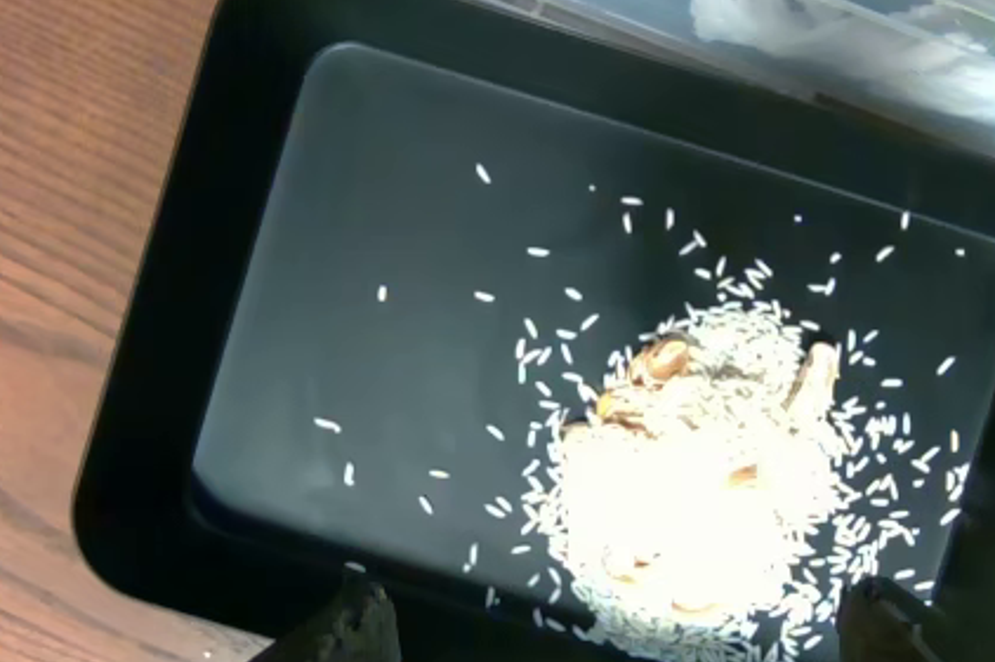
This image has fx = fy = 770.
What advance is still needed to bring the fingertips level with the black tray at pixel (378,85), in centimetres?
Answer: 18.9 centimetres
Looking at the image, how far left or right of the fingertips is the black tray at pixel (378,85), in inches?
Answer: Left: 3.0 inches
